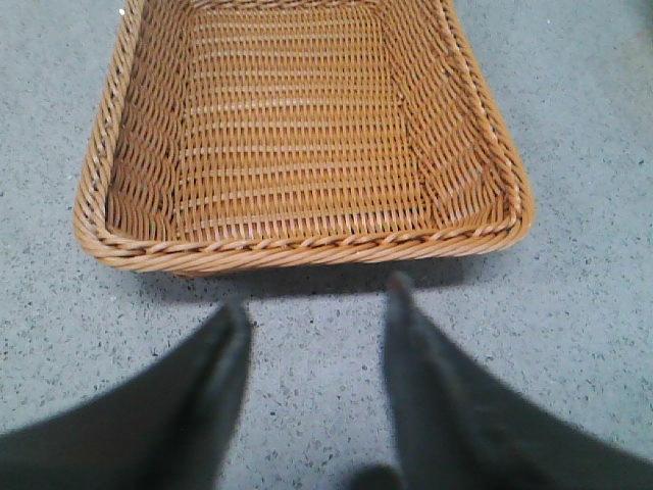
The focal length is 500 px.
From the camera, the spot at (x=183, y=130) is more distant than the spot at (x=66, y=371) by 96 millimeters.
Between the empty brown wicker basket at (x=306, y=242) and the spot at (x=279, y=276), the object deeper in the scene is the spot at (x=279, y=276).
Relative to the camera, the spot at (x=294, y=123) sits at a depth of 374 millimeters.
